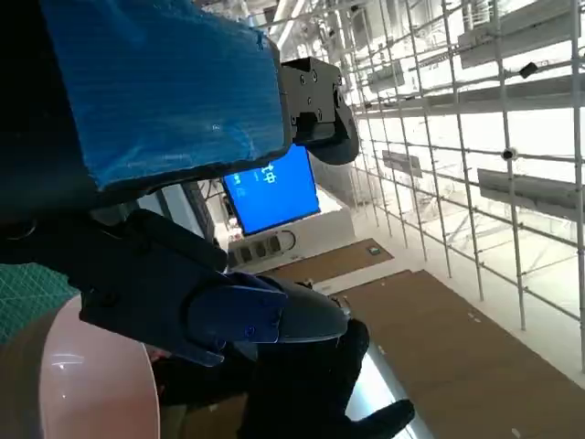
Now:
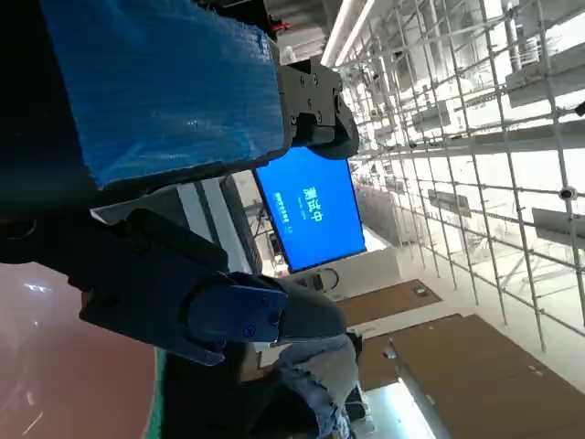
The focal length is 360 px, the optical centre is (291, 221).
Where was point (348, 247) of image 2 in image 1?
[302, 208]
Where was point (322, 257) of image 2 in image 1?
[277, 219]
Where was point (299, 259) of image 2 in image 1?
[253, 221]
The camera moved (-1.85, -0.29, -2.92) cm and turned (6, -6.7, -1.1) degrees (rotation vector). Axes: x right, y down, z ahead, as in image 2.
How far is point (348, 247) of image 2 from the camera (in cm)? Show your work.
Same point in image 1: (302, 208)
Lens distortion: small
Without the rotation = (302, 208) rotated by (-6, 6.7, 1.1) degrees = (344, 246)
Parallax in x = 344 − 348 = -4 px, too small to triangulate
Depth by eye ≈ 162.7 cm
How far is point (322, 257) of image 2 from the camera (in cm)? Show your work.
Same point in image 1: (277, 219)
Lens distortion: small
Without the rotation = (277, 219) rotated by (-6, 6.7, 1.1) degrees = (319, 257)
Parallax in x = 319 − 322 = -3 px, too small to triangulate
Depth by eye ≈ 161.2 cm
